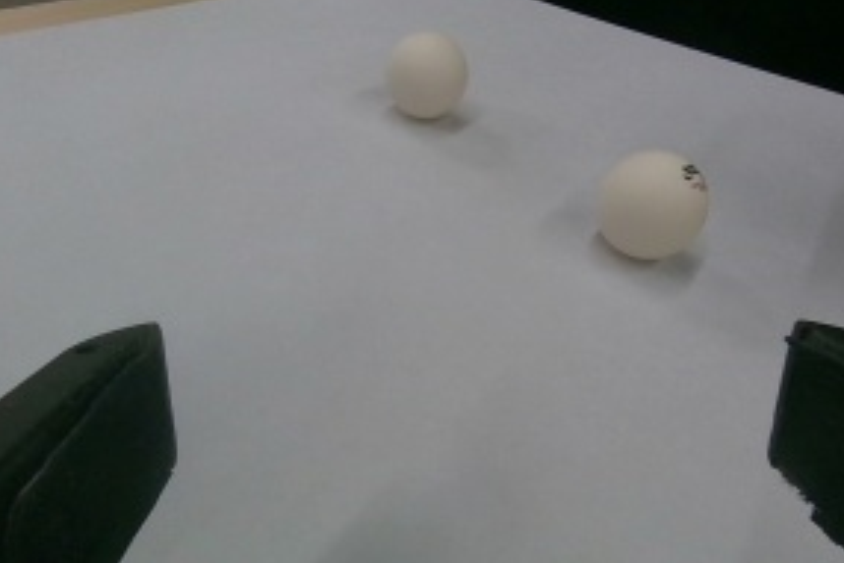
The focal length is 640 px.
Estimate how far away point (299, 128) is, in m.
0.29
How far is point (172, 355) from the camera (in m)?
0.18
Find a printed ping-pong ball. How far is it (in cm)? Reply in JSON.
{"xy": [653, 207], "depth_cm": 22.1}
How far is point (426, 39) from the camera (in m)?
0.29
